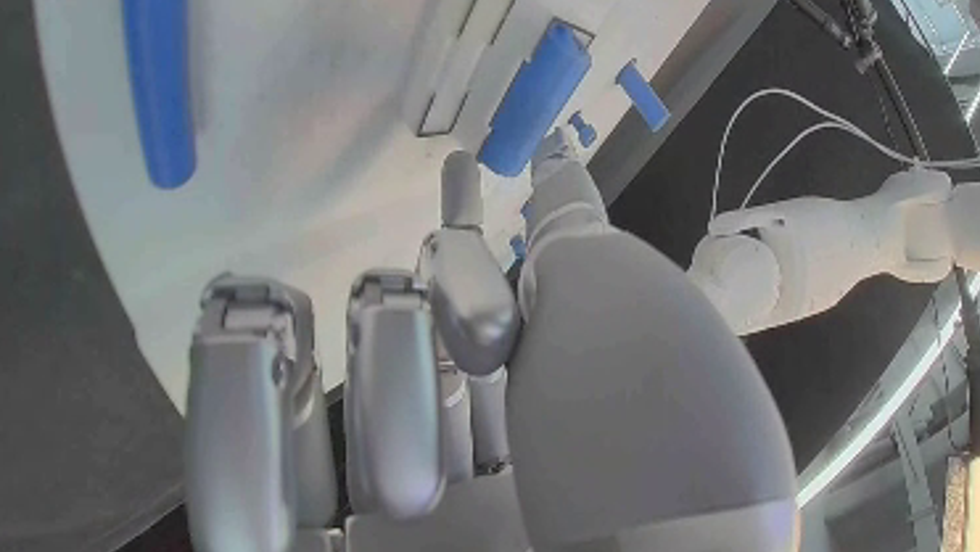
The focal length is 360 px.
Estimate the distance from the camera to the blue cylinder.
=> 14.2 centimetres
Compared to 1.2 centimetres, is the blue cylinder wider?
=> yes
